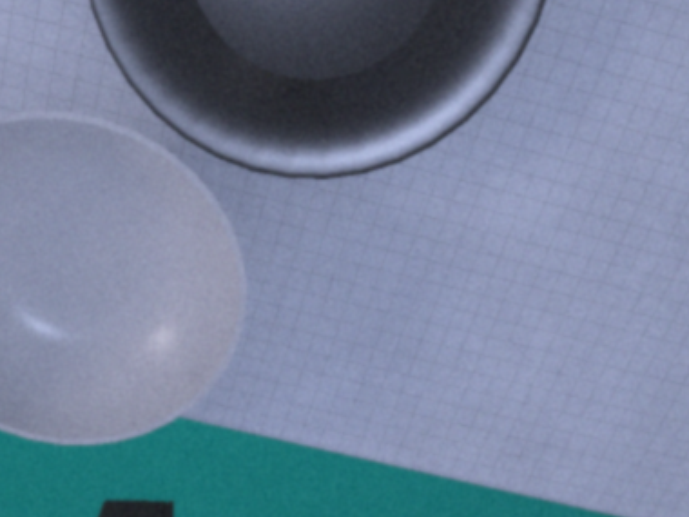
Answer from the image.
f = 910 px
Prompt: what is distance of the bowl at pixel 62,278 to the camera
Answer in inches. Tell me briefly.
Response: Measured from the camera, the bowl at pixel 62,278 is 16.5 in away.

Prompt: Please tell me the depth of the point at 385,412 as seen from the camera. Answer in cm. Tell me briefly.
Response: The z-distance from the camera to the point at 385,412 is 46.6 cm.

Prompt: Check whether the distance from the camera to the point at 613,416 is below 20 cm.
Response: no

